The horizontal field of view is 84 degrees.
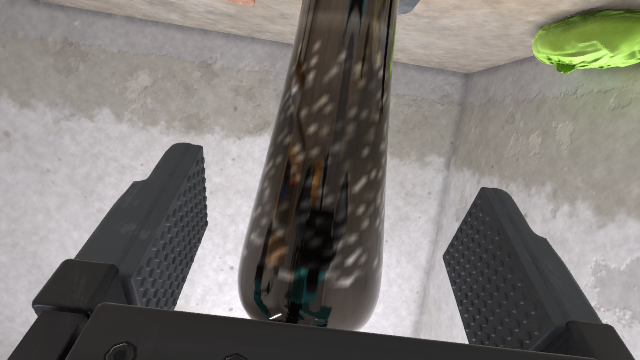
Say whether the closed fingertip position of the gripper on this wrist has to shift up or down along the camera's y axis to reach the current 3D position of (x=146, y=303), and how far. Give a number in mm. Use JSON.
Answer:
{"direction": "down", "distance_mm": 20}

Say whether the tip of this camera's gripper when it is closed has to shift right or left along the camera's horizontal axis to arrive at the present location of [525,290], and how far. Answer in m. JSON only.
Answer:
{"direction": "right", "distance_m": 0.048}

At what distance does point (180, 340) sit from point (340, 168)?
13.1cm

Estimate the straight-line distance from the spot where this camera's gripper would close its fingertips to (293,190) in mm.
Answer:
57

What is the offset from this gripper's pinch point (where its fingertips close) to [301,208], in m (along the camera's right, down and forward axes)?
(-0.015, 0.005, 0.052)

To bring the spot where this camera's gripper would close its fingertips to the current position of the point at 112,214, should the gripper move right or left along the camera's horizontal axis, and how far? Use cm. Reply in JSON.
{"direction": "left", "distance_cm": 5.6}

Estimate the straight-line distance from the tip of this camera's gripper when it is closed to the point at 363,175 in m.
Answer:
0.060

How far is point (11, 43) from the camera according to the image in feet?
5.898

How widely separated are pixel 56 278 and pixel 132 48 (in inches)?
83.05

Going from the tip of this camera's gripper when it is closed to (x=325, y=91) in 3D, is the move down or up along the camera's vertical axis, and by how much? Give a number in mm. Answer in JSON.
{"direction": "up", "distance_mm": 55}

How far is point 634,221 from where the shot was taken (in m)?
0.922

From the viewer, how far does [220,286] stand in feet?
6.805

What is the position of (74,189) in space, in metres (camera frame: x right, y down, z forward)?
(-1.335, 0.052, 1.934)

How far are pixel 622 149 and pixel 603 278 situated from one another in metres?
0.361

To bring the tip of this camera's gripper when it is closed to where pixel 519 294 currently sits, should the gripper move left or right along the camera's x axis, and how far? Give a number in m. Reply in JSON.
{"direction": "right", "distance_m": 0.047}

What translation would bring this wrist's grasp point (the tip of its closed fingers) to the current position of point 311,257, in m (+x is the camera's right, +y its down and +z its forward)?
(-0.010, 0.030, 0.051)

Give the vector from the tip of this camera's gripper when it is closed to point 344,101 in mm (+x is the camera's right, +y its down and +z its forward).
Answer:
(7, -50, 49)

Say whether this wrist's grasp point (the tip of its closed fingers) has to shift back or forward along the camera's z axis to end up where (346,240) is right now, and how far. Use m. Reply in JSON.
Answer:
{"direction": "forward", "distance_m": 0.054}

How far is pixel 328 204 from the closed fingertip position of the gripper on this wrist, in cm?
5.1

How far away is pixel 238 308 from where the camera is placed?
2103mm
